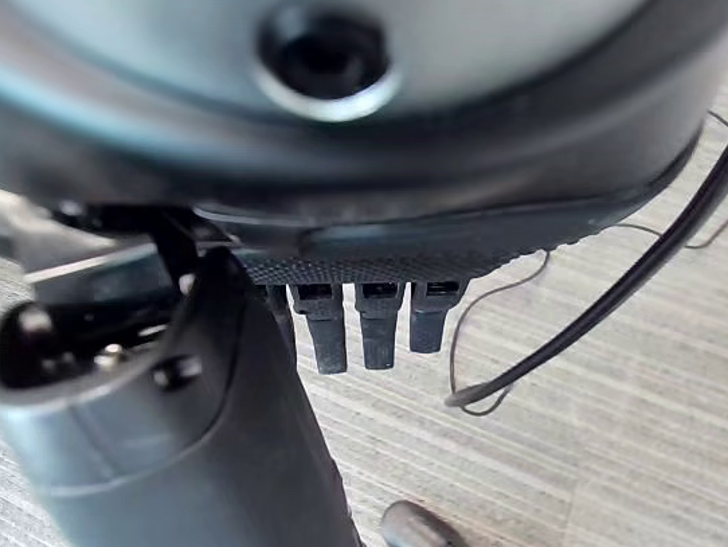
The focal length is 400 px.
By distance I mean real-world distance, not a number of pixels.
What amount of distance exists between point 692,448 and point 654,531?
5.21 inches

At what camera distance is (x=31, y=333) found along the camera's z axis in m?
0.056

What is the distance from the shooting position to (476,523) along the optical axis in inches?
22.50

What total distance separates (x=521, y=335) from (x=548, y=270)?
0.129 meters

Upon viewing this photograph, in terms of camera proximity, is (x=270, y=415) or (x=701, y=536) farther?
(x=701, y=536)

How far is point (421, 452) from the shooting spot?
0.620 m

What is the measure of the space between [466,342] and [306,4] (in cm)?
67.2

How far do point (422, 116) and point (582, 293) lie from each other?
729mm

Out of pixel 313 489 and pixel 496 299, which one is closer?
pixel 313 489

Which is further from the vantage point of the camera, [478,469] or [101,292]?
[478,469]

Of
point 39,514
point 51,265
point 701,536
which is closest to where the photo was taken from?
point 51,265

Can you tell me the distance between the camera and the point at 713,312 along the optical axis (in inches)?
25.22

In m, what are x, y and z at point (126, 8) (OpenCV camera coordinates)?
(-0.025, -0.027, 0.045)

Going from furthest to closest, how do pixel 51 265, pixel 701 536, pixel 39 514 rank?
pixel 39 514 > pixel 701 536 > pixel 51 265

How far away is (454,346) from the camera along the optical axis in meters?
0.676

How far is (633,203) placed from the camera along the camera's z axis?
0.071m

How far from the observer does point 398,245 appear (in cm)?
7.2

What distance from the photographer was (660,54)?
0.054 metres

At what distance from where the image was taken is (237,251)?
72mm

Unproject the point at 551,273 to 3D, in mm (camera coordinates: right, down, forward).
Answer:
(328, 1, 704)

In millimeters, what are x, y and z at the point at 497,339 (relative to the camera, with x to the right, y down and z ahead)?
(226, 112, 671)

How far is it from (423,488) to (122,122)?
66.3 cm

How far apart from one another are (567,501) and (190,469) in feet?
2.224
